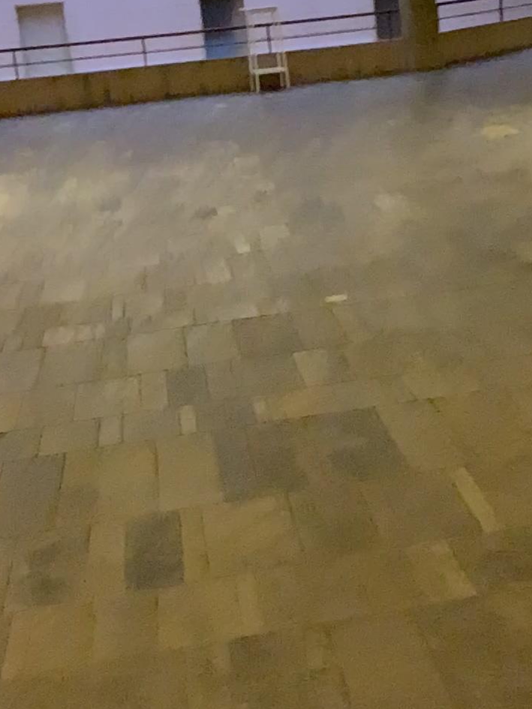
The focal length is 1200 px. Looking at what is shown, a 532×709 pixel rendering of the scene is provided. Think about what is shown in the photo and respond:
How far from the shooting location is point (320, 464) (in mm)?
3765

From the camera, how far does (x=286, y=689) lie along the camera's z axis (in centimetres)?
262

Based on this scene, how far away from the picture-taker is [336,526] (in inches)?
132

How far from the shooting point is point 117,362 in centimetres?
495

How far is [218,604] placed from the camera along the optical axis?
300 centimetres

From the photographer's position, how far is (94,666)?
110 inches

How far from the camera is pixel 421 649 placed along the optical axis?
8.85 ft

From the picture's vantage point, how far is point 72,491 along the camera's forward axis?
3.77 m

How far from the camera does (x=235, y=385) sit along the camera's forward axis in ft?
14.9
